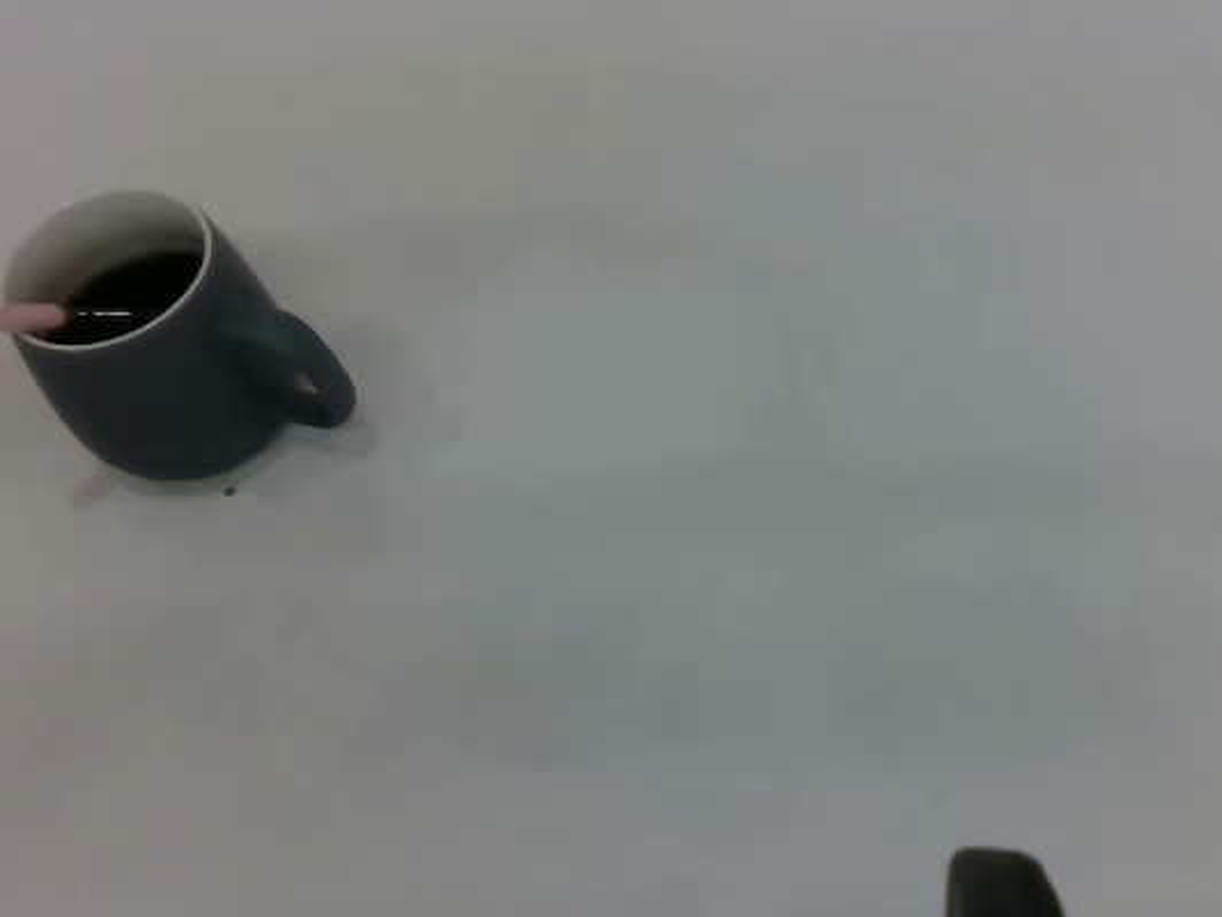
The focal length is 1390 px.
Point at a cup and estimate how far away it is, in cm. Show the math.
Position in the image: (150, 380)
Edges: (73, 434), (250, 270)
Apparent size = sqrt((250 - 73)^2 + (434 - 270)^2) = 241 px
True size ≈ 9.3 cm
Depth = focal length * true size / apparent size = 1390 * 9.3 / 241 = 53.6 cm
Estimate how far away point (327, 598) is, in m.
0.533
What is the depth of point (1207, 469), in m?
0.544
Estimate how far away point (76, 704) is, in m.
0.516
